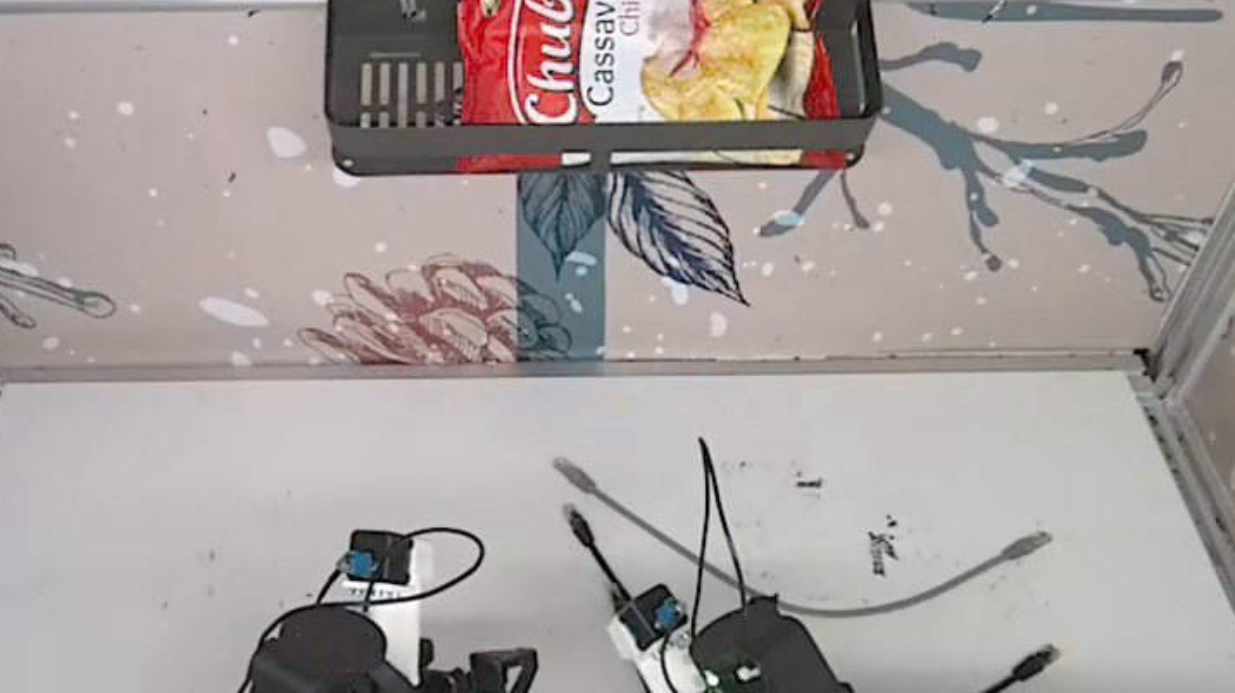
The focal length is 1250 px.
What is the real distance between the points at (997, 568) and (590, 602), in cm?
35.6
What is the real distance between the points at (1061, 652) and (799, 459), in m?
0.284
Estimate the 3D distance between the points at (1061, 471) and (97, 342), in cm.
94.6
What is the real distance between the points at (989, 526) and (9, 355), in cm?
96.2
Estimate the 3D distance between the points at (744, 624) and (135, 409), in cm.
73.9
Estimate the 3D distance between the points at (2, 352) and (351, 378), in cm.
35.3
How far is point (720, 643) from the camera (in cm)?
71.0
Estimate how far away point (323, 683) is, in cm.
63.1
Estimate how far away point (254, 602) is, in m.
1.069
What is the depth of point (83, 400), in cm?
125.8
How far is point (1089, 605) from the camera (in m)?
1.068
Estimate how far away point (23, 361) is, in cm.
128.4
